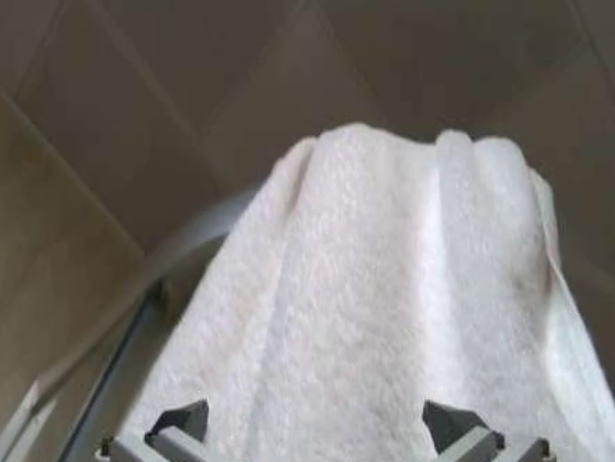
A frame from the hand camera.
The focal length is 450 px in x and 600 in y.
point (88, 432) depth ... 42.1 cm
point (92, 25) depth ... 82.3 cm
point (564, 176) depth ... 74.6 cm
point (381, 2) depth ... 69.5 cm
point (77, 105) depth ... 90.3 cm
point (127, 192) depth ... 97.2 cm
point (341, 77) depth from viewpoint ... 76.1 cm
point-to-point distance point (88, 432)–point (92, 25) ... 61.0 cm
